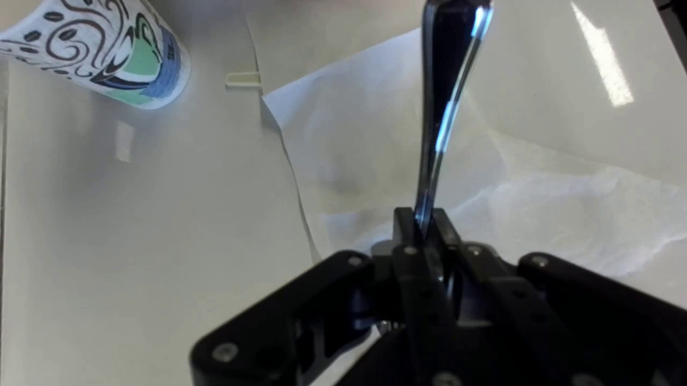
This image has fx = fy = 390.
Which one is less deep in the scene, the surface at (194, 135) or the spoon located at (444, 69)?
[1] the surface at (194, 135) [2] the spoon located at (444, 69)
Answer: [2] the spoon located at (444, 69)
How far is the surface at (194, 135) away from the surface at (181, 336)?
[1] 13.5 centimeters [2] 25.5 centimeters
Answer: [1] 13.5 centimeters
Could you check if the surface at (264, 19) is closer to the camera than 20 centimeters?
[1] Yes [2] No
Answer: [2] No
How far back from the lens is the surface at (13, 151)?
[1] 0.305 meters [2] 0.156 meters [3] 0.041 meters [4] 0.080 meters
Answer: [1] 0.305 meters
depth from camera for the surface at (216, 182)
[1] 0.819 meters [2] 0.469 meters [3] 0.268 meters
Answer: [3] 0.268 meters
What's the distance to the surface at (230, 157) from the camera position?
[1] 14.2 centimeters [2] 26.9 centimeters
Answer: [2] 26.9 centimeters
